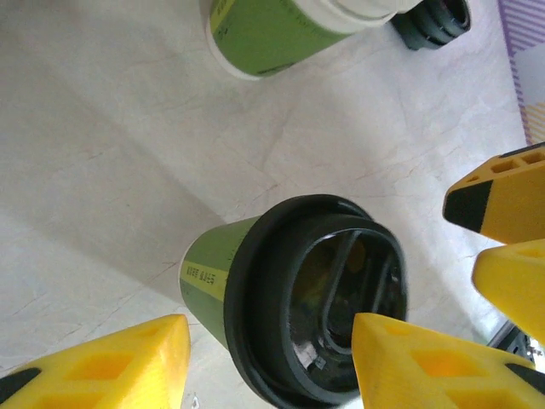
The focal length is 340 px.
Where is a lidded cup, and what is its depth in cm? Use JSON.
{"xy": [298, 298], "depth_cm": 12.1}
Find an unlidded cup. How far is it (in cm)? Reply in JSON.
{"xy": [272, 30], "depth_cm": 18.2}
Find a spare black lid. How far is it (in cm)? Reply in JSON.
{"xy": [434, 21], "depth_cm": 31.8}
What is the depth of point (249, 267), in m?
0.120
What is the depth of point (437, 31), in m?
0.323
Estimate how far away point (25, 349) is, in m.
0.170
